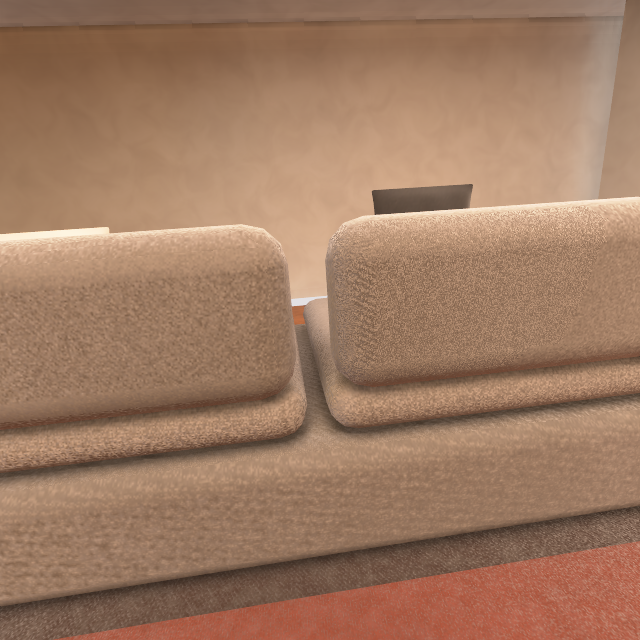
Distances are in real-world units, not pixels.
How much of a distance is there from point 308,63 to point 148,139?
2.113 metres

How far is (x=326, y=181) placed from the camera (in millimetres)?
4559

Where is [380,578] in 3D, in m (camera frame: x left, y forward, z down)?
(-0.174, 1.009, 0.742)

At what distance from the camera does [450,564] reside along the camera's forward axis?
40.75 inches

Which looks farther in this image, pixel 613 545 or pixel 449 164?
pixel 449 164

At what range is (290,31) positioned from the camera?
160.70 inches

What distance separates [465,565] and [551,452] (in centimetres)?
42.0

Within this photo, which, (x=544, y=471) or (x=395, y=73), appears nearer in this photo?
(x=544, y=471)

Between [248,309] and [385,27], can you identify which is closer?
[248,309]

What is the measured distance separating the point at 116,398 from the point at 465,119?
5.201 meters

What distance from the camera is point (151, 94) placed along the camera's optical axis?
409.0 cm

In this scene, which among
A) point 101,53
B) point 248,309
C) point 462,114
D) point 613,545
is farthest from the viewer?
point 462,114

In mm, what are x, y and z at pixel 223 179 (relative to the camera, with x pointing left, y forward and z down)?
(1211, 4414, -1763)

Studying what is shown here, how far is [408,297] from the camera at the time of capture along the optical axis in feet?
2.879

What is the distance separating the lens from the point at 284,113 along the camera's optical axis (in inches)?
169.19

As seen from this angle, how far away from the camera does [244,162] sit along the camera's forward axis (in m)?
4.390

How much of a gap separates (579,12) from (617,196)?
89.89 inches

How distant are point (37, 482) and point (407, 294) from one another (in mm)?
1110

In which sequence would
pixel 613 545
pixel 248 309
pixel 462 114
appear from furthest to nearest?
pixel 462 114
pixel 613 545
pixel 248 309

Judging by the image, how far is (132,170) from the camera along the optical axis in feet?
14.019

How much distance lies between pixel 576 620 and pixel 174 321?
48.24 inches

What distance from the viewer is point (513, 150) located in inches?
186.00

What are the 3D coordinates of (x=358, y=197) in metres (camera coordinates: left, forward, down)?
(-0.510, 4.657, -1.622)
